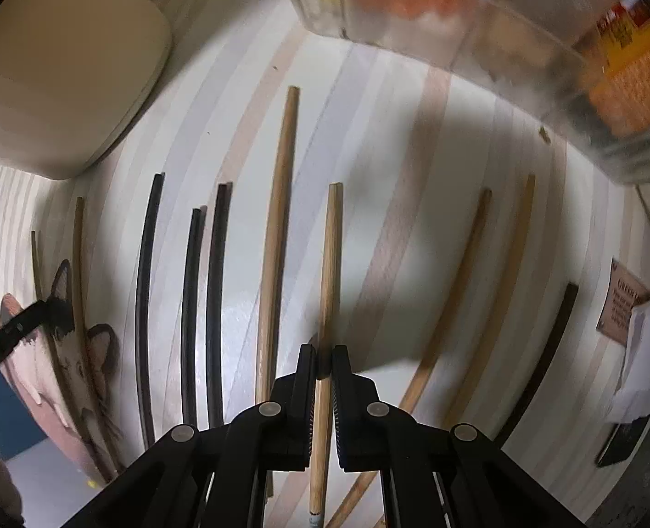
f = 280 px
The distance from the camera to the surface at x=418, y=117 is 10.9 cm.
The camera sees the surface at x=298, y=238 at a depth of 11.9 cm.
From where the picture was taken, the surface at x=459, y=209 is about 10.8 cm away.
Going straight from the surface at x=380, y=313 to the surface at x=459, y=186 covers 6.5 cm.
Along the camera's viewing axis, the surface at x=209, y=310 is 12.5 cm out.
Looking through the camera, the surface at x=459, y=186 is about 10.8 cm away.
The surface at x=380, y=313 sits 11.6 cm from the camera.
